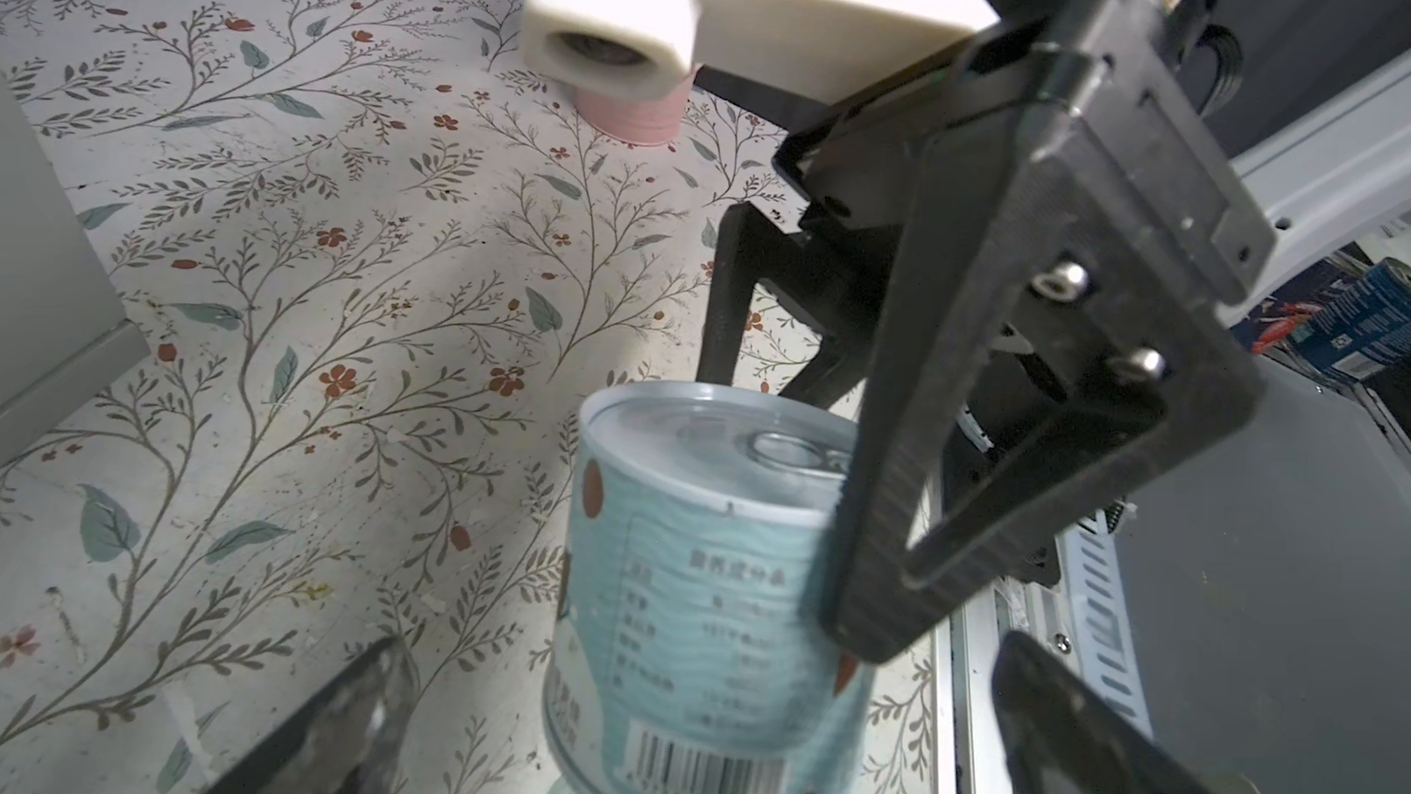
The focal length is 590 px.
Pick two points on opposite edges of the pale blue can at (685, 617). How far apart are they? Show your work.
True size ≈ 5.1 cm
Opposite edges: (558, 600), (826, 636)
Apparent size = √((826 - 558)² + (636 - 600)²) = 270 px
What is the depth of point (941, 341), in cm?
8.7
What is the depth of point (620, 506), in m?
0.105
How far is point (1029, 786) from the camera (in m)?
0.085
